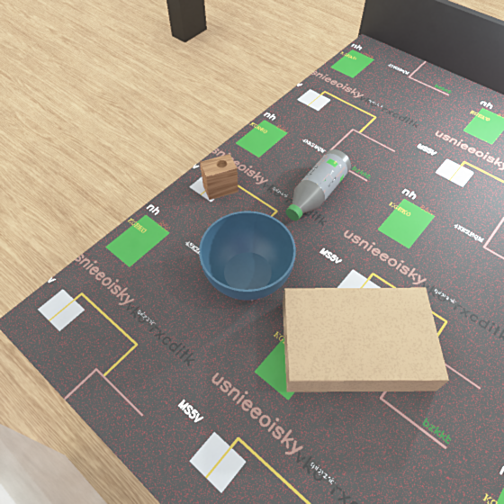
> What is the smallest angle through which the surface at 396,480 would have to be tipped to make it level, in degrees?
0°
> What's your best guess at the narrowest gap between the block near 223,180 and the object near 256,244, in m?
0.110 meters
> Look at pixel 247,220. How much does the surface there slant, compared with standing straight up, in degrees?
8°
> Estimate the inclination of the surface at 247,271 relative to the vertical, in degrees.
90°
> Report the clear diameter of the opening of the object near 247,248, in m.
0.156 meters
